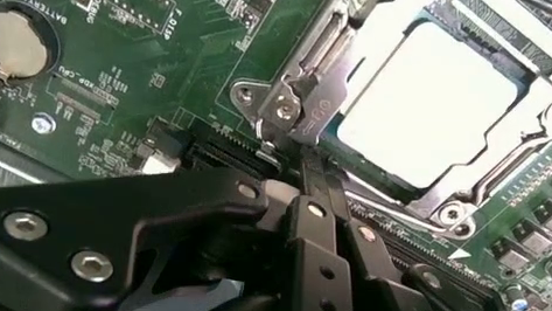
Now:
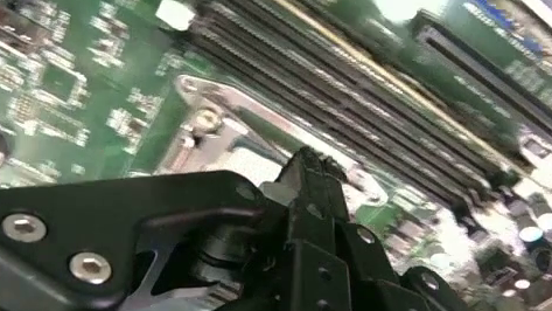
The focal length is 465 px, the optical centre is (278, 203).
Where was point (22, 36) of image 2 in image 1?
out of view
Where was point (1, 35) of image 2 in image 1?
out of view
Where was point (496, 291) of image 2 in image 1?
out of view
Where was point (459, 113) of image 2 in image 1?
out of view
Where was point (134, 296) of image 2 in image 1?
on the gripper
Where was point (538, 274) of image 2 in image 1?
out of view
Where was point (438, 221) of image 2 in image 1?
out of view
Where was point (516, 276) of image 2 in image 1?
out of view
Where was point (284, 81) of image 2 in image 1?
out of view
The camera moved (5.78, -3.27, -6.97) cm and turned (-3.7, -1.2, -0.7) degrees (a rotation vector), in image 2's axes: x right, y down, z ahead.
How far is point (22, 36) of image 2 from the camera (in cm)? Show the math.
Match in image 1: out of view, so can't triangulate
Estimated depth ≈ 16.6 cm
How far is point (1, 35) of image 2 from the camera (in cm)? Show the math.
Match in image 1: out of view, so can't triangulate
Estimated depth ≈ 16.3 cm
